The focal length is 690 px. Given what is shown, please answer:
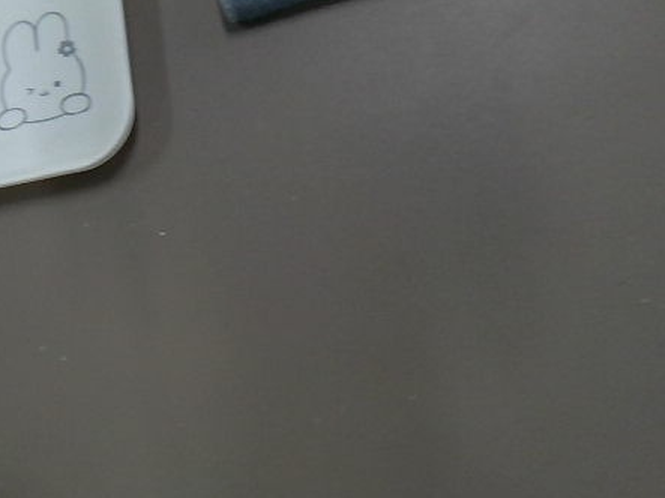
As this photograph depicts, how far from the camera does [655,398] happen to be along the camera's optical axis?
0.327 m

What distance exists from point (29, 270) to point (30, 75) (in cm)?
11.3

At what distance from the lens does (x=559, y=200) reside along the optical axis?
343 millimetres

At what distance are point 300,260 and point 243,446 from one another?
10.1 centimetres

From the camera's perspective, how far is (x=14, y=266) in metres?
0.386

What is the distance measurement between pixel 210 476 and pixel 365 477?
0.266ft

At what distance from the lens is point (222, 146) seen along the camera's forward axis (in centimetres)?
37.4

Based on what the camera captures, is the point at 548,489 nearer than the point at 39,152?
Yes

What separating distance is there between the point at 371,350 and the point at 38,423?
7.52 inches

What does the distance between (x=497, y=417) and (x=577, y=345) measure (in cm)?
5.1

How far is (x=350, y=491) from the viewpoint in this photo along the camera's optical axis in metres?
0.344

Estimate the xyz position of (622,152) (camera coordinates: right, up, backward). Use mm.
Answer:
(136, 45, -341)

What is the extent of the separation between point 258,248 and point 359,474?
0.127 m

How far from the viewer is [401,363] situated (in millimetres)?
346

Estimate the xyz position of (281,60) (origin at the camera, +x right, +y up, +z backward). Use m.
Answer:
(-0.027, 0.100, -0.373)

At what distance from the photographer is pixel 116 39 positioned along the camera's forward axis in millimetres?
387

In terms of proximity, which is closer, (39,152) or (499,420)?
(499,420)

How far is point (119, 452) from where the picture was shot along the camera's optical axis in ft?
1.196

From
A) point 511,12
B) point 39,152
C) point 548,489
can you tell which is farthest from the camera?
point 39,152

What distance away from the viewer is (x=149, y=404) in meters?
0.365

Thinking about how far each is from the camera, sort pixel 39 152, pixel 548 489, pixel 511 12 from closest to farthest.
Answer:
pixel 548 489
pixel 511 12
pixel 39 152

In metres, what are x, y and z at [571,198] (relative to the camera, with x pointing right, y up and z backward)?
(0.114, 0.024, -0.342)
